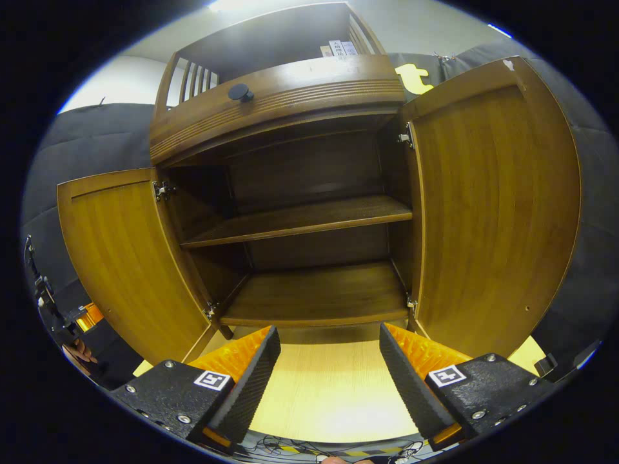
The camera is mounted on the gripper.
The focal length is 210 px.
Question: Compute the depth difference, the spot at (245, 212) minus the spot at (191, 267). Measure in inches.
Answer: Behind the spot at (191, 267), at a greater camera distance, sits the spot at (245, 212), by 9.4 inches.

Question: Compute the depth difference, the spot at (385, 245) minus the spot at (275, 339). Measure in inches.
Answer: Behind the spot at (275, 339), at a greater camera distance, sits the spot at (385, 245), by 22.3 inches.

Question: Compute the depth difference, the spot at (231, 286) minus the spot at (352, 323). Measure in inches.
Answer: Behind the spot at (352, 323), at a greater camera distance, sits the spot at (231, 286), by 5.6 inches.

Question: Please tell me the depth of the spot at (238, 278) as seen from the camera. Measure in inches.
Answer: In camera coordinates, the spot at (238, 278) has a depth of 26.4 inches.

